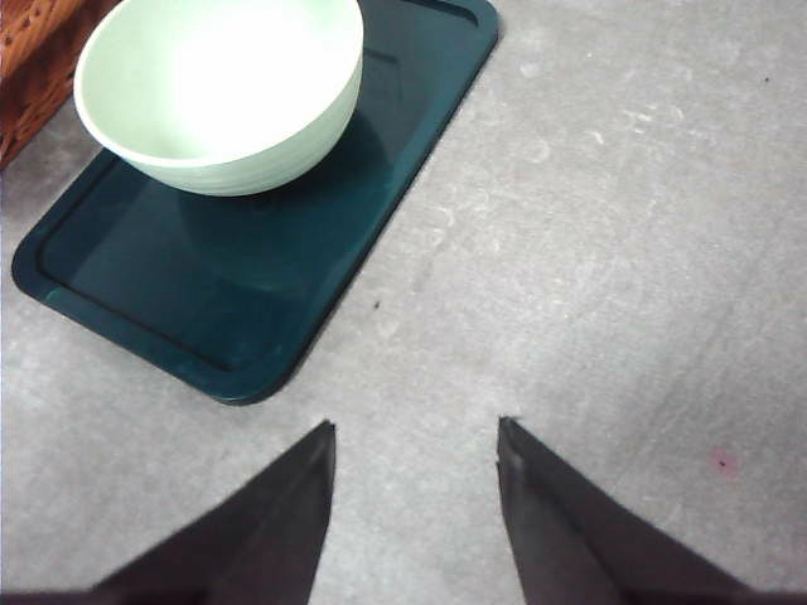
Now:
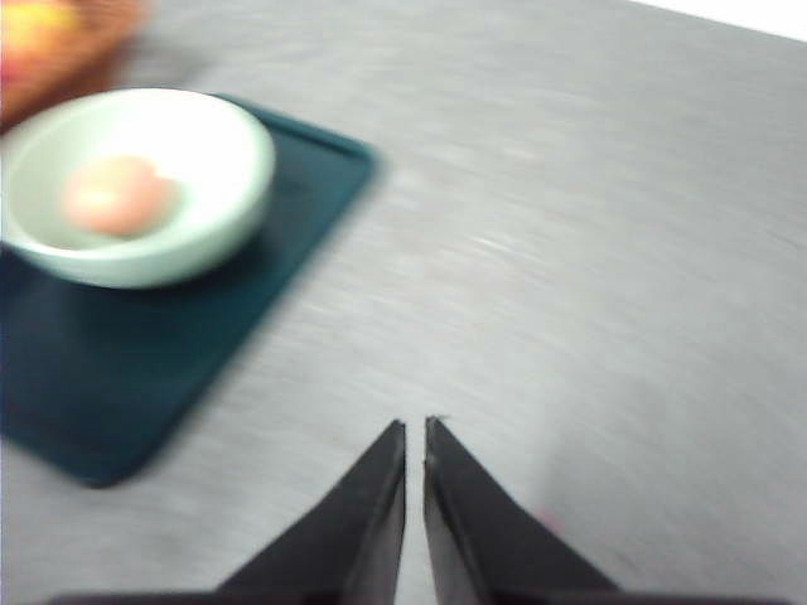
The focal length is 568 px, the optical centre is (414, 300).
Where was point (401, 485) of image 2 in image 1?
on the gripper
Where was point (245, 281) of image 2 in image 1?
[359, 181]
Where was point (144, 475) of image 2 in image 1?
[284, 394]
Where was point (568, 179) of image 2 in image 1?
[736, 26]
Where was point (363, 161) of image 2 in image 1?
[482, 22]
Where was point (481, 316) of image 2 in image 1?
[630, 212]
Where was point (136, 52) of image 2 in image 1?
out of view
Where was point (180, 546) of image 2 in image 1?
hidden
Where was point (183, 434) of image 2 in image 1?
[316, 351]
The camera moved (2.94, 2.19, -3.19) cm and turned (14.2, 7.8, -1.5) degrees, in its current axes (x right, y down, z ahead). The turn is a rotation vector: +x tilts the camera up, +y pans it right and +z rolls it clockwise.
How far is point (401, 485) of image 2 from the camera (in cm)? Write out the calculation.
Match in image 1: it moves with the camera, so can't triangulate
Estimated depth ≈ 10.0 cm
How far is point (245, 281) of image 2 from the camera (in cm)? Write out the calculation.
Match in image 1: (359, 181)
Lens distortion: small
With the camera's turn undone = (359, 181) rotated by (-14.2, -7.8, 1.5) degrees = (282, 320)
Shift in y = 320 − 281 = 39 px
Pixels from centre = 320 − 300 = 20 px
Depth = (focal length × move down − pixels from centre × move ahead) / shift = (568 × 2.19 − 20 × (-3.19)) / 39 = (1243.92 − (-63.8)) / 39 = 1307.72 / 39 = 33.5 cm
